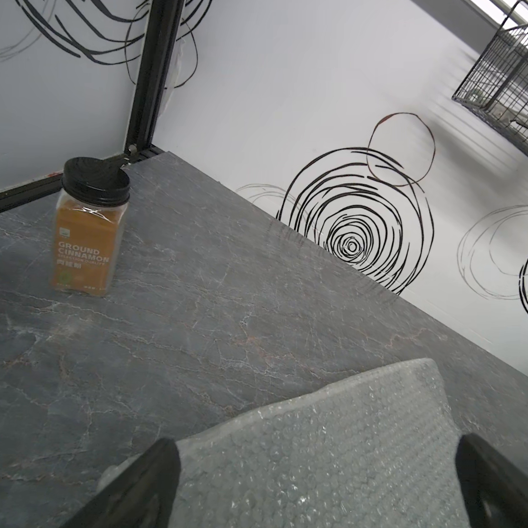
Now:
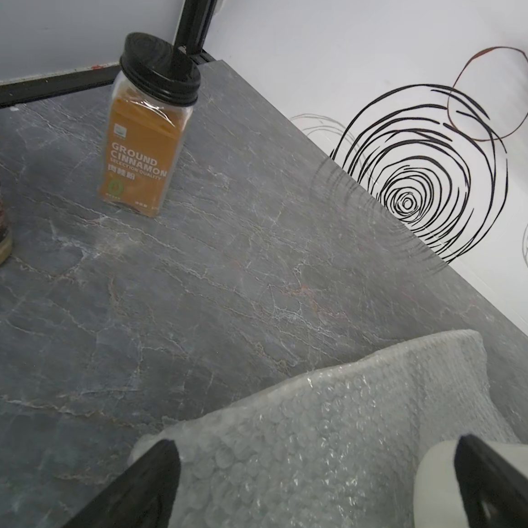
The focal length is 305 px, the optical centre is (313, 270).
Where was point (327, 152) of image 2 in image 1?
[272, 214]
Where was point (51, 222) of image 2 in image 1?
[7, 315]
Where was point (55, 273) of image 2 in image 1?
[9, 358]
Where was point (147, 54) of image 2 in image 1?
[83, 174]
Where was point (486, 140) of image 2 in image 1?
[405, 185]
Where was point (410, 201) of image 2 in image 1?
[354, 244]
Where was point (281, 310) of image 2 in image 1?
[227, 361]
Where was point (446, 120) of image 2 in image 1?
[369, 173]
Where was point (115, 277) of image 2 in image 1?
[66, 354]
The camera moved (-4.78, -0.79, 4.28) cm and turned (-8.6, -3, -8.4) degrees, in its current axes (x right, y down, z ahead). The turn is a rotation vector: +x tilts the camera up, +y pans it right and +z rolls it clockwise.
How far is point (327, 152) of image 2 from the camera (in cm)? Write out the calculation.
Same point in image 1: (272, 214)
Lens distortion: small, but non-square pixels can throw off triangulation
Depth by eye ≈ 51.7 cm
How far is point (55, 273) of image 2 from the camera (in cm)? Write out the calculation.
Same point in image 1: (9, 358)
Lens distortion: small, but non-square pixels can throw off triangulation
Depth by eye ≈ 18.1 cm
